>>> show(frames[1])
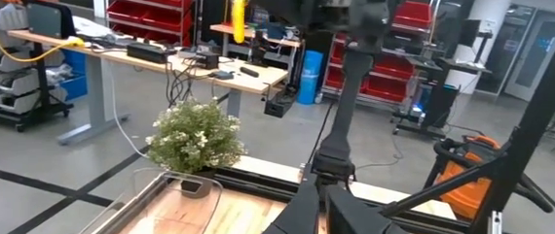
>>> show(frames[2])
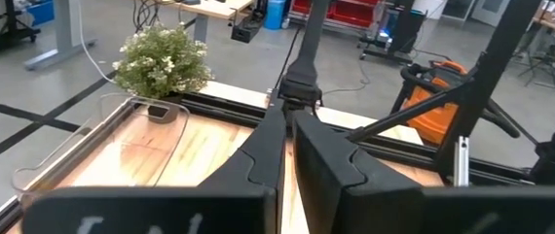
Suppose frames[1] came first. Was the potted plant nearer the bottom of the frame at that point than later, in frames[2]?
yes
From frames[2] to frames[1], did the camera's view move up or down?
up
